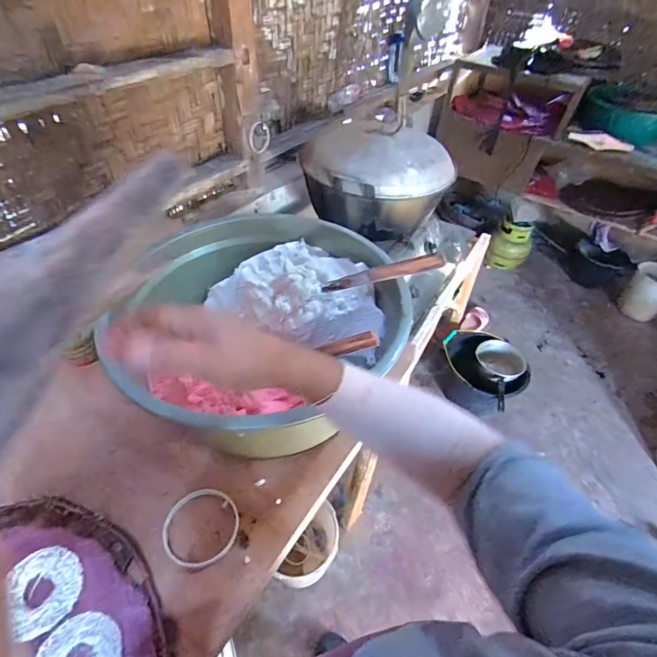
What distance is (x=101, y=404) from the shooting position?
1.915 ft

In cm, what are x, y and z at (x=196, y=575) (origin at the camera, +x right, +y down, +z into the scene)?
(-15.3, 28.7, 45.4)

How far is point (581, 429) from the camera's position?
1522 millimetres

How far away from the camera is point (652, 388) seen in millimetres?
1586

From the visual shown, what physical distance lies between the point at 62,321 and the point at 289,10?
1.356 metres

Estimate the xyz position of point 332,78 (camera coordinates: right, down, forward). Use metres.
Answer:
(0.014, -0.902, 1.409)

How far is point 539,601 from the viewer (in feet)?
0.748

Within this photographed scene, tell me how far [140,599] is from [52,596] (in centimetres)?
9.0

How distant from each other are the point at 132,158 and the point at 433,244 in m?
0.879

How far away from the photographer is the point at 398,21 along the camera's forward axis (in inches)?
60.77

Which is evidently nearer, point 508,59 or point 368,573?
point 368,573

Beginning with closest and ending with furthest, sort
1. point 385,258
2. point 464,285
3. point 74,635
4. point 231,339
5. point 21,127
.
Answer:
point 231,339
point 74,635
point 385,258
point 21,127
point 464,285

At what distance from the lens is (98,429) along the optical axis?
564 millimetres

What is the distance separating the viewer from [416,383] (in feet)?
5.356

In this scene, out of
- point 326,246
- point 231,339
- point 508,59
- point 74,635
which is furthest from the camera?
point 508,59

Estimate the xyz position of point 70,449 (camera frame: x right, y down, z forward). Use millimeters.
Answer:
(-355, 167, 537)

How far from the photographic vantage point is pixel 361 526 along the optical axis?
127.9 centimetres

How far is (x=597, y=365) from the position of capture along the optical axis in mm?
1712

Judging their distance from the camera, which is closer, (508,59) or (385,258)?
(385,258)

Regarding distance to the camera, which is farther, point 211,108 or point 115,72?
point 211,108

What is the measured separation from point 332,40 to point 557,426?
5.304 ft

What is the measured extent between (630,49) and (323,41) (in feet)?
4.299

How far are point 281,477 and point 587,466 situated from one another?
1.368 meters
